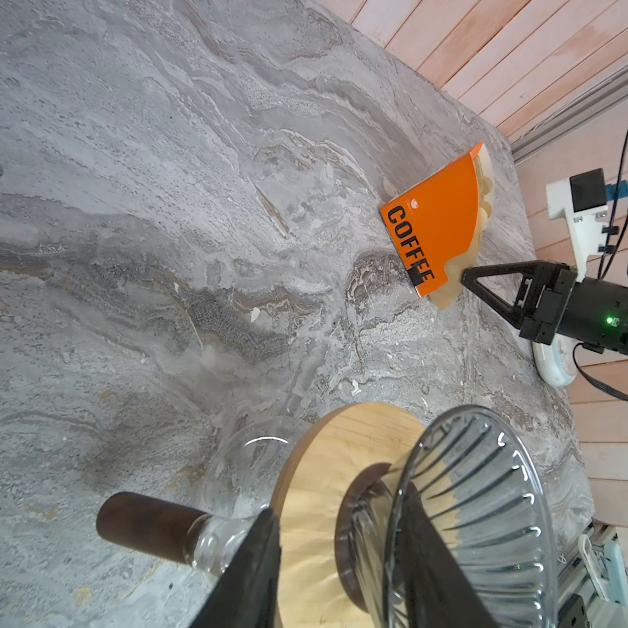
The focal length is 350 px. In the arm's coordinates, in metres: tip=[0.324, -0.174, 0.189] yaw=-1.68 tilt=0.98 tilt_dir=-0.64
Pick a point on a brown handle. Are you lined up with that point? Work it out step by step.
Brown handle: pixel (138, 522)
Where the gripper would land if it went straight down: (169, 486)
Error right in the picture ≈ -0.026 m
Error up in the picture ≈ -0.010 m
Picture right, in the arm's axes = (cos(yaw), sin(yaw)) = (cos(-1.68), sin(-1.68)) = (-0.109, -0.994)
Picture up, in the arm's axes = (-sin(yaw), cos(yaw)) = (0.994, -0.109)
Move = error right * picture right + error up * picture up = -0.026 * (-0.109, -0.994) + (-0.010) * (0.994, -0.109) = (-0.007, 0.027) m
Target = tip + move = (0.324, -0.174) + (-0.007, 0.027) = (0.317, -0.147) m
Length of the move = sqrt((-0.007)^2 + 0.027^2) = 0.028 m
Lined up (within 0.02 m)? 0.028 >= 0.02, so no
